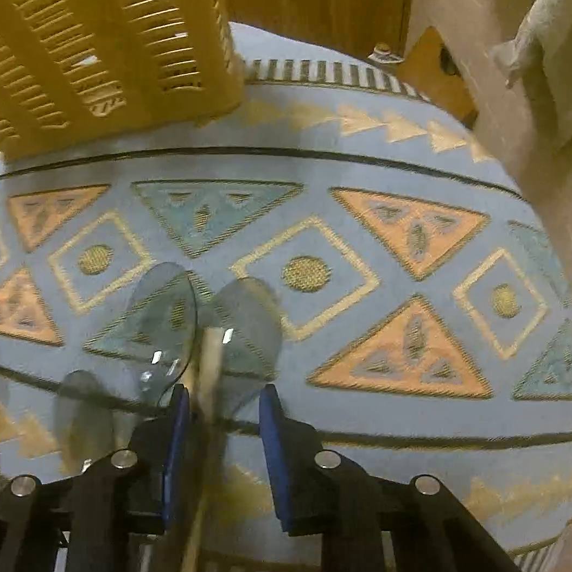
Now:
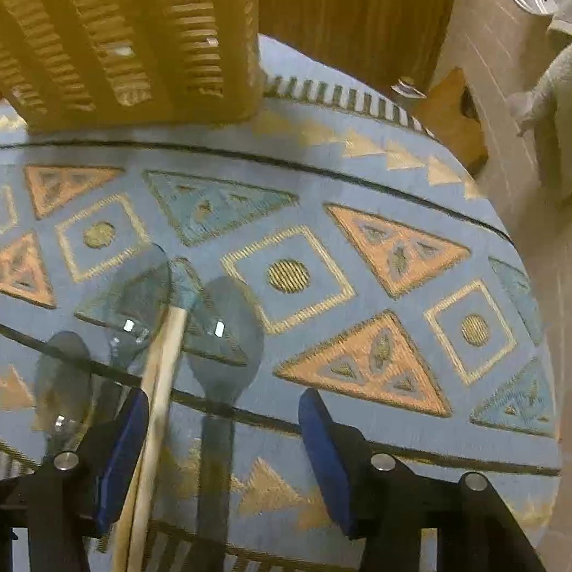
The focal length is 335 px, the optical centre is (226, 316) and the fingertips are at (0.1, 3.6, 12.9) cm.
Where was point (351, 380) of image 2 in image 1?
[387, 376]
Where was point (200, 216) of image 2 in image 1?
[200, 222]
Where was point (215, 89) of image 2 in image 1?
[193, 84]
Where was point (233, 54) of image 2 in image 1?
[207, 44]
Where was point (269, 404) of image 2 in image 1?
[308, 415]
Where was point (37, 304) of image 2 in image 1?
[43, 343]
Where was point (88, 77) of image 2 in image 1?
[56, 94]
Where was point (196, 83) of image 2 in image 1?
[171, 82]
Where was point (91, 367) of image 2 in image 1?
[111, 402]
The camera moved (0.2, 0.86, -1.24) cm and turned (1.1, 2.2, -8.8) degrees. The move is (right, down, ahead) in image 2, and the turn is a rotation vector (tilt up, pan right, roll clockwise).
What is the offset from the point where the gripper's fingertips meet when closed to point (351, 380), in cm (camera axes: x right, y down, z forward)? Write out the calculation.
Match in image 1: (387, 376)
Lens distortion: too large to triangulate
Depth ≈ 14.0 cm
Right of the camera ≈ 5.6 cm
Down from the camera ≈ 2.8 cm
From the fingertips = (right, down, depth) − fingertips = (5.6, 2.8, 14.0) − (0.1, 3.6, 12.9) = (5.5, -0.8, 1.1) cm
Between the fingers? no
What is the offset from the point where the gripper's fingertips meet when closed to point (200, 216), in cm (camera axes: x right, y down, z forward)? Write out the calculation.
Match in image 1: (200, 222)
Lens distortion: small
Without the rotation = (200, 222) rotated by (-1.1, -2.2, 8.8) degrees = (201, 225)
Disparity in y = 225 − 216 = 9 px, too small to triangulate
Depth ≈ 16.8 cm
Right of the camera ≈ -1.4 cm
Down from the camera ≈ -5.2 cm
From the fingertips = (right, down, depth) − fingertips = (-1.4, -5.2, 16.8) − (0.1, 3.6, 12.9) = (-1.5, -8.8, 3.9) cm
Between the fingers? no
